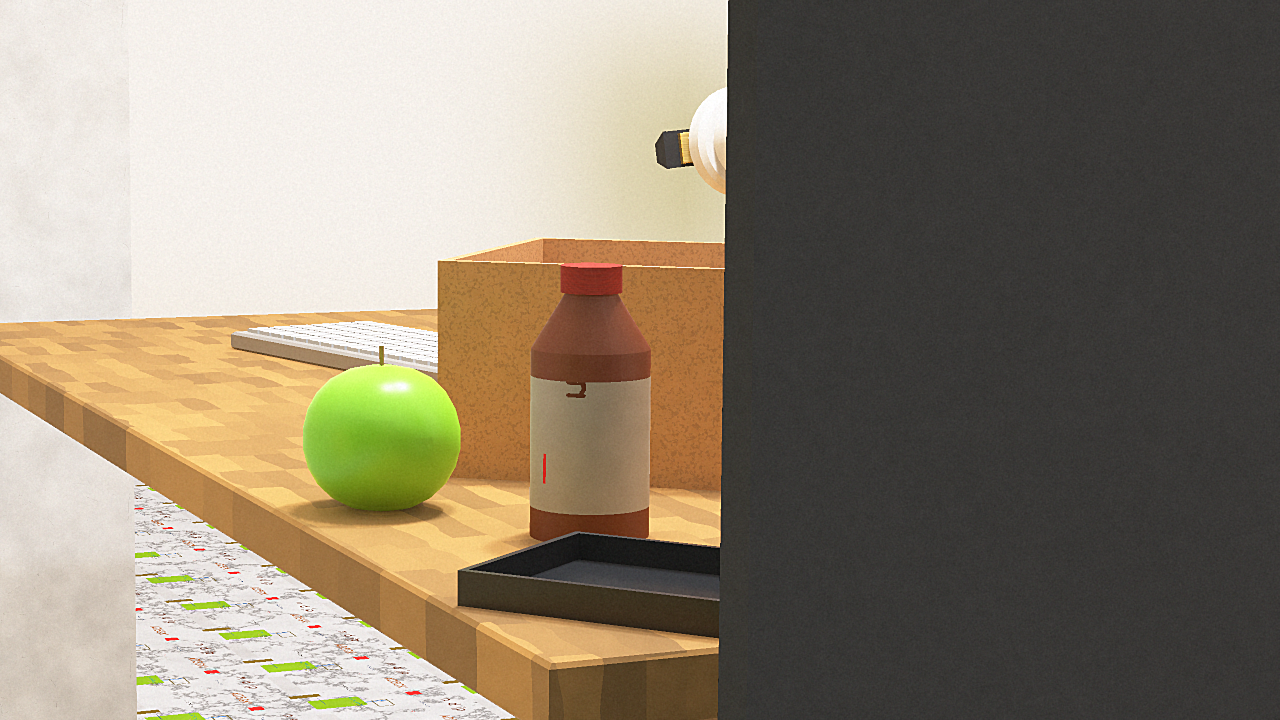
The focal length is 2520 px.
Operator: So which is further, the bottle seen at (590, 412) or pixel (1077, 631)?
Robot: The bottle seen at (590, 412).
Operator: So which is further, pixel (426, 325) or pixel (641, 607)?
Robot: Pixel (426, 325).
Operator: So which is further, pixel (583, 341) or pixel (1069, 463)?
Robot: Pixel (583, 341).
